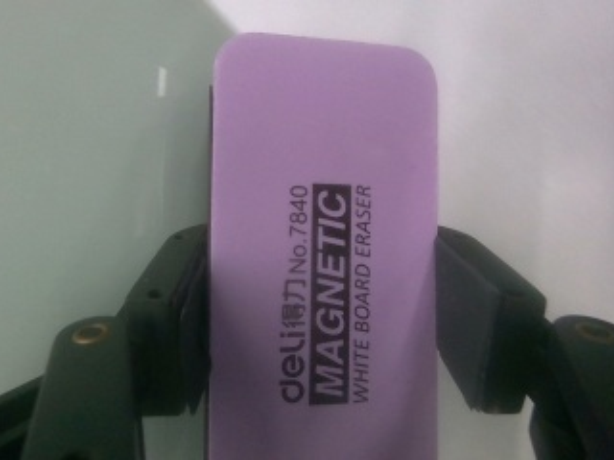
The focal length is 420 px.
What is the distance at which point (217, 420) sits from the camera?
74mm

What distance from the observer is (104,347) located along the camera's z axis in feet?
0.191

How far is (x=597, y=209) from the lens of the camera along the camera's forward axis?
192mm

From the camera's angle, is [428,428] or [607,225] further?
[607,225]

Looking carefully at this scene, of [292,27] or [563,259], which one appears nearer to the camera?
[563,259]

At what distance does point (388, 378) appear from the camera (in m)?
0.081

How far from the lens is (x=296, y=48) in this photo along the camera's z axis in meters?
0.084

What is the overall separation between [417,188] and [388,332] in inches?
1.15

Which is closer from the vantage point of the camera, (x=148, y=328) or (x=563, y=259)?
(x=148, y=328)

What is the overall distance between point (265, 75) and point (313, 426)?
6.8 centimetres

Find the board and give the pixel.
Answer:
(14,192)

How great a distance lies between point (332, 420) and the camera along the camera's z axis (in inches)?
3.06

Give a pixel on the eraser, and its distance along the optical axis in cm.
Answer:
(321, 238), 8.1 cm

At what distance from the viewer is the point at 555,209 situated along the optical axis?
19.8cm

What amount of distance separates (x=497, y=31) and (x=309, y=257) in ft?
0.839

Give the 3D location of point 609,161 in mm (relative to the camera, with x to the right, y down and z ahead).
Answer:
(139, -31, 202)

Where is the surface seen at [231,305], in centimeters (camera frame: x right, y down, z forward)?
(-1.4, 1.4, 7.6)

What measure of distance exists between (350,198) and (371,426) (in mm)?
43

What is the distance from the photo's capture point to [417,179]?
3.40 inches
